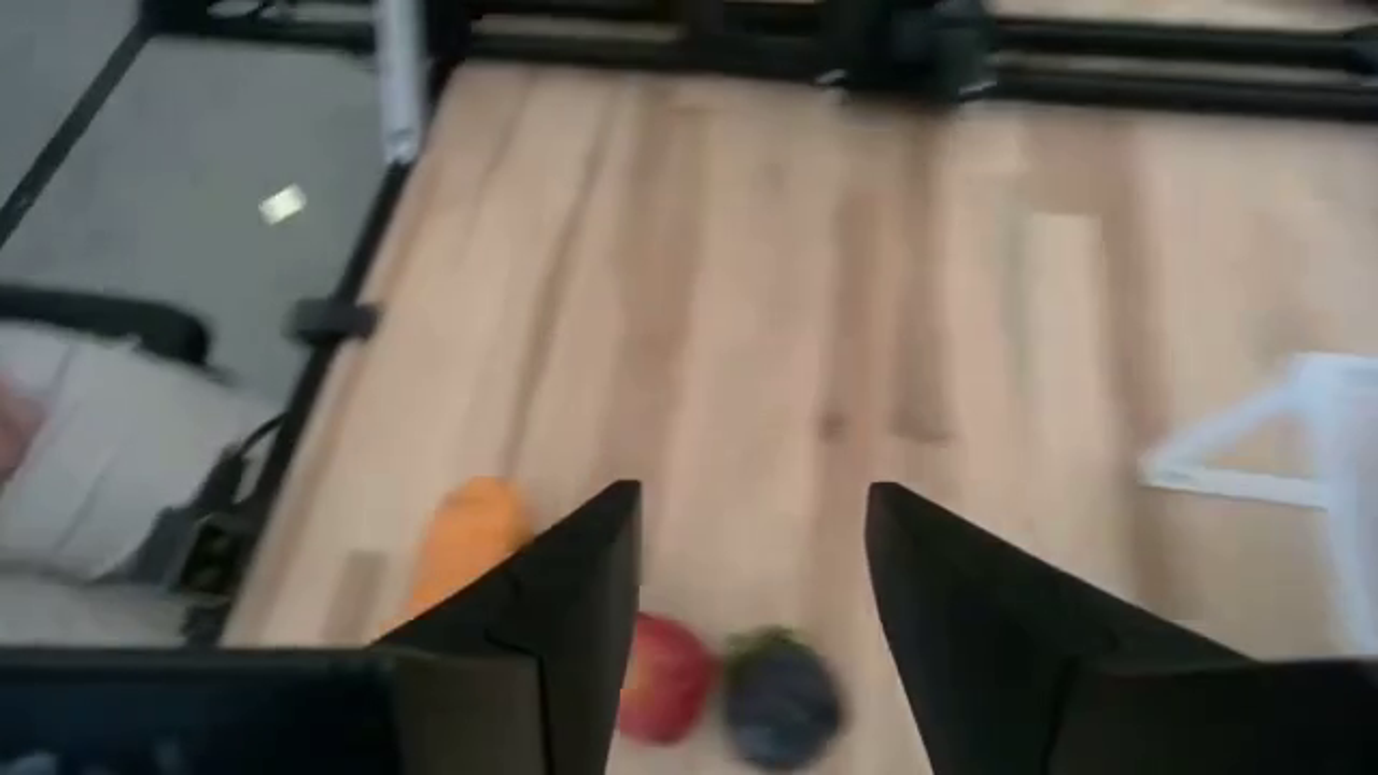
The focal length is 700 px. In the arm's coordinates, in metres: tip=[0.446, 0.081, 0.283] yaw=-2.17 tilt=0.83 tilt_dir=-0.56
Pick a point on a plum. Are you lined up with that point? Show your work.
Plum: at (780, 694)
Going straight down, the gripper lands at: (738, 665)
Error right in the image ≈ 0.019 m
Error up in the image ≈ -0.014 m
Image right, in the arm's axes = (cos(yaw), sin(yaw)) = (cos(-2.17), sin(-2.17)) = (-0.564, -0.826)
Image up, in the arm's axes = (-sin(yaw), cos(yaw)) = (0.826, -0.564)
Move = error right × image right + error up × image up = 0.019 × (-0.564, -0.826) + (-0.014) × (0.826, -0.564) = (-0.022, -0.008) m
Goal = tip + move = (0.446, 0.081) + (-0.022, -0.008) = (0.424, 0.073) m
Distance to move = √((-0.022)² + (-0.008)²) = 0.023 m
Lined up (within 0.02 m)? 0.023 ≥ 0.02, so no
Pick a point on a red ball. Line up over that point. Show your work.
Red ball: at (664, 672)
Going straight down, the gripper lands at: (738, 665)
Error right in the image ≈ -0.035 m
Error up in the image ≈ -0.004 m
Image right, in the arm's axes = (cos(yaw), sin(yaw)) = (cos(-2.17), sin(-2.17)) = (-0.564, -0.826)
Image up, in the arm's axes = (-sin(yaw), cos(yaw)) = (0.826, -0.564)
Move = error right × image right + error up × image up = -0.035 × (-0.564, -0.826) + (-0.004) × (0.826, -0.564) = (0.016, 0.031) m
Goal = tip + move = (0.446, 0.081) + (0.016, 0.031) = (0.462, 0.112) m
Distance to move = √(0.016² + 0.031²) = 0.035 m
Lined up already (within 0.02 m)? 0.035 ≥ 0.02, so no
